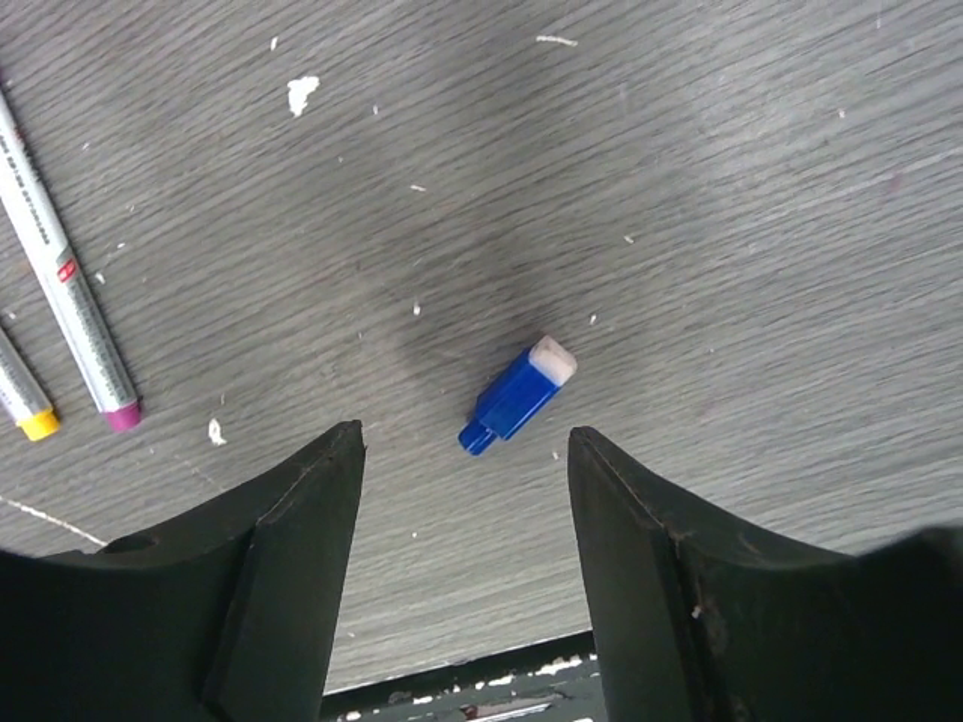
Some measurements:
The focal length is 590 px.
Swiping on a touchscreen showing this image from the blue cap located at (539, 372) straight over to the yellow cap located at (38, 427), would the swipe go left or right? Answer in JSON. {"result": "left"}
Which horizontal direction in the camera image points from the blue cap located at (539, 372) toward the yellow cap located at (38, 427): left or right? Answer in JSON. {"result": "left"}
